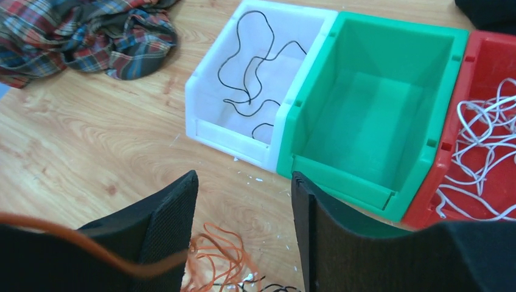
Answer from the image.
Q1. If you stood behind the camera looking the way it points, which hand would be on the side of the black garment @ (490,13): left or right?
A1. right

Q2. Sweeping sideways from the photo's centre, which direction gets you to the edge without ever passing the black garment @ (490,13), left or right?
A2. left

